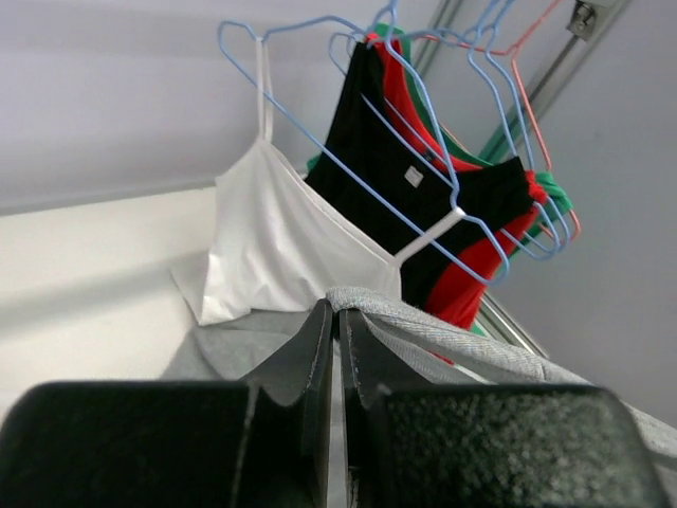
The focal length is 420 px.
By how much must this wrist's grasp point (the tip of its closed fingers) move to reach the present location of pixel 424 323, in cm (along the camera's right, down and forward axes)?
(3.3, 0.6, 0.4)

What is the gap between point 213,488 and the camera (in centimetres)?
2.9

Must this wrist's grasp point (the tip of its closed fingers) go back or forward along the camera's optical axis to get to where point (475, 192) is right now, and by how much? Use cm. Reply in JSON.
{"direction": "forward", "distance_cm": 29.3}

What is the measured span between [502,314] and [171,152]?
2.142ft

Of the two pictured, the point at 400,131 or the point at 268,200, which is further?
the point at 400,131

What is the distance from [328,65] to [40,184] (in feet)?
1.655

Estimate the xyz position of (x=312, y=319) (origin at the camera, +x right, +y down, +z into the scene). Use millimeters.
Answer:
(-8, 17, 122)

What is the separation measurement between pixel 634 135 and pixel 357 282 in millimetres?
475

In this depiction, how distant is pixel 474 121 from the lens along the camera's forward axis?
32.42 inches

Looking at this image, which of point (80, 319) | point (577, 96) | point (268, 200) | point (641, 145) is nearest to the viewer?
point (268, 200)

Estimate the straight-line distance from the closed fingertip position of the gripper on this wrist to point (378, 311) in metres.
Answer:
0.015

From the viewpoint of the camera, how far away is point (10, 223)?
575 millimetres

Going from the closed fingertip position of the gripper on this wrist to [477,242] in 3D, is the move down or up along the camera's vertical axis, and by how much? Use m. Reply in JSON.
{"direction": "up", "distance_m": 0.037}

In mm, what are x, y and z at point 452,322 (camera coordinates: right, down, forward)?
(141, 78, 528)

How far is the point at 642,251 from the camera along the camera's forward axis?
2.037 feet

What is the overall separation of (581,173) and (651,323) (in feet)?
0.848

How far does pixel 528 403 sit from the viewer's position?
33mm

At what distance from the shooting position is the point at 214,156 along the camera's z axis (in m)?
0.752

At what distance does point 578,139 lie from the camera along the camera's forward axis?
652mm

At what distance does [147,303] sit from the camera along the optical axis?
1.864ft

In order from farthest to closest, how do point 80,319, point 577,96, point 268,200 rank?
1. point 577,96
2. point 80,319
3. point 268,200

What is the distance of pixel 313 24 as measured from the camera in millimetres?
667

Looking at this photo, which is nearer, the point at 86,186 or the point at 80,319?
the point at 80,319

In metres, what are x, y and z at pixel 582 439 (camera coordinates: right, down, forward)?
(0.018, 0.013, 0.031)

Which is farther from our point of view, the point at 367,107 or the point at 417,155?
the point at 367,107

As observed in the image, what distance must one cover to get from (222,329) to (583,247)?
58.3 centimetres

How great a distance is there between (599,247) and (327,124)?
1.809 feet
